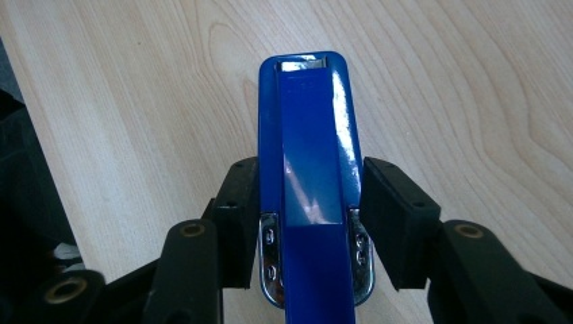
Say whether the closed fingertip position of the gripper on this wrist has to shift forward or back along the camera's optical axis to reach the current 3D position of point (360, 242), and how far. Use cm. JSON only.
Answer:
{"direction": "forward", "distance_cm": 1.8}

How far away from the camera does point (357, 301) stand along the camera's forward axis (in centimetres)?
13.8

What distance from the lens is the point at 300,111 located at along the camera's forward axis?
0.14 m

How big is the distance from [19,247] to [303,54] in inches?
10.11

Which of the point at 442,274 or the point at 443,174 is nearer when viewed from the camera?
the point at 442,274

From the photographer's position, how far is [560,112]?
0.508 feet

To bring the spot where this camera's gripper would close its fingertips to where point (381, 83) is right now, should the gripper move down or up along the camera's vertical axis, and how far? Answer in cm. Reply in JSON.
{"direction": "up", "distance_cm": 5.1}

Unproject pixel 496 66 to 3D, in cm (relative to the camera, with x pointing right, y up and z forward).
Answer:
(11.7, 5.3, 16.1)

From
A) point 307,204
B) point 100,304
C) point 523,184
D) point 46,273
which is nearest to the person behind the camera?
point 100,304

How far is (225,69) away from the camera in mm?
174

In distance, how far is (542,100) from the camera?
0.514ft

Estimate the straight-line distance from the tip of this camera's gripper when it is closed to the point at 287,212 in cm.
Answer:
2.5

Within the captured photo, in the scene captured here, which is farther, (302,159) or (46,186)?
(46,186)

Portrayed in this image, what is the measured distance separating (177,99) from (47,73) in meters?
0.09

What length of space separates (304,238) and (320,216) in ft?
0.04

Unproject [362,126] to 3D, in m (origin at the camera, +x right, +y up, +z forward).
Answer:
(0.043, 0.020, 0.163)

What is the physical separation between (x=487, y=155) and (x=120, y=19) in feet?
0.76

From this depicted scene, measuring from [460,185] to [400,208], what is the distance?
0.10 metres

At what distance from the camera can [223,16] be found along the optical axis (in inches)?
7.03

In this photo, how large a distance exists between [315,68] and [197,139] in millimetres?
77

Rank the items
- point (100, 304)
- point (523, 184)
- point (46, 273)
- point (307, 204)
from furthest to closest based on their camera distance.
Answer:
point (46, 273), point (523, 184), point (307, 204), point (100, 304)

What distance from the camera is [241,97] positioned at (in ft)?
0.56

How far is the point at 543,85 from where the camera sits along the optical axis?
0.517 ft

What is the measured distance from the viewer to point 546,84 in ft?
0.52

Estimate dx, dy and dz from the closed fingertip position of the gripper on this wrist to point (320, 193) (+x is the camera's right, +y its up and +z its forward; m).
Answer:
(0.007, -0.008, 0.018)

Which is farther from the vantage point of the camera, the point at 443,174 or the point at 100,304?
the point at 443,174

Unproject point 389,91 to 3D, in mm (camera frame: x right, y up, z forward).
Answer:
(58, 40, 164)
